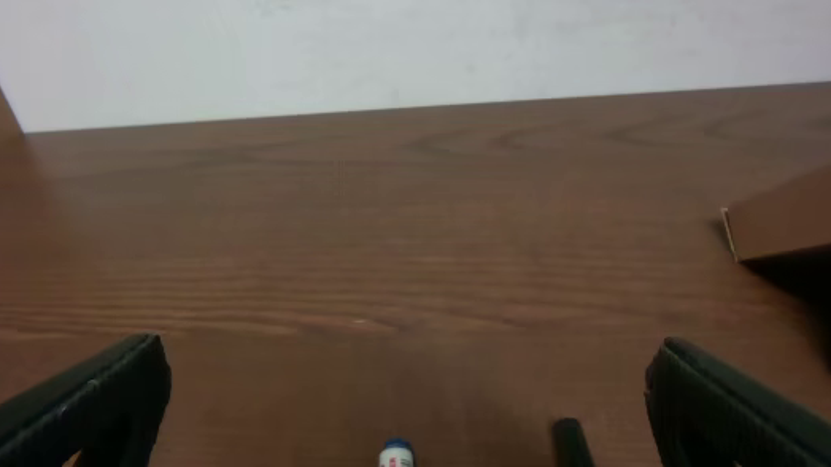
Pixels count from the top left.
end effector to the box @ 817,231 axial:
15.7cm
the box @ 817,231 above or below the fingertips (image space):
above
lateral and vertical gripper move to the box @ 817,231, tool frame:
right 21.5cm, then down 6.7cm
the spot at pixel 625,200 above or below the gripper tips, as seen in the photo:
above
